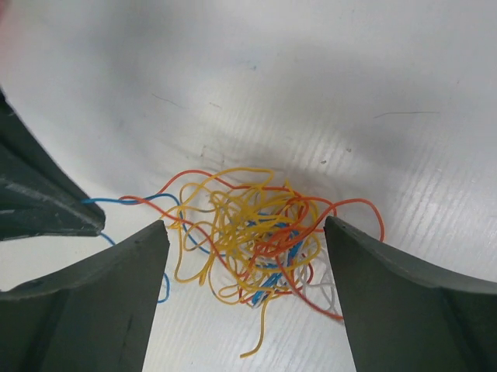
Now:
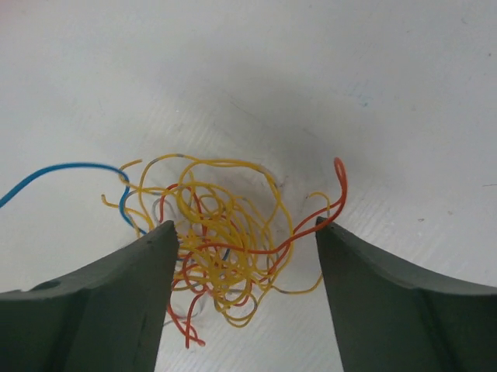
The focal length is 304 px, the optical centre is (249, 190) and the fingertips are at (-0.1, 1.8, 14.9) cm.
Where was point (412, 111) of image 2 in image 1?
[295, 63]
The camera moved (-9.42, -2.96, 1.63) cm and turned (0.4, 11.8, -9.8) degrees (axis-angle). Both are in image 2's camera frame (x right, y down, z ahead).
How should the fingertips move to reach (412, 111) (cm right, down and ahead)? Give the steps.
In image 1: (295, 63)
Lens distortion: small
With the camera's turn undone = (295, 63) rotated by (-0.4, -11.8, 9.8) degrees = (253, 72)
Parallax in x = 253 - 412 = -159 px
Pixels from centre = 253 - 249 = 4 px
Depth = (focal length * move right - pixels from centre * move ahead) / parallax = (304 * (-9.42) - 4 * 1.63) / (-159) = (-2863.68 - 6.52) / (-159) = -2870.2 / (-159) = 18.1 cm
Right of the camera = (x - centre x) * depth / focal length = (412 - 249) * 18.1 / 304 = 9.7 cm
Down from the camera = (y - centre y) * depth / focal length = (111 - 190) * 18.1 / 304 = -4.7 cm
Offset = (right, down, depth) - fingertips = (9.7, -4.7, 18.1) - (-0.1, 1.8, 14.9) = (9.8, -6.5, 3.2) cm
Between the fingers? no
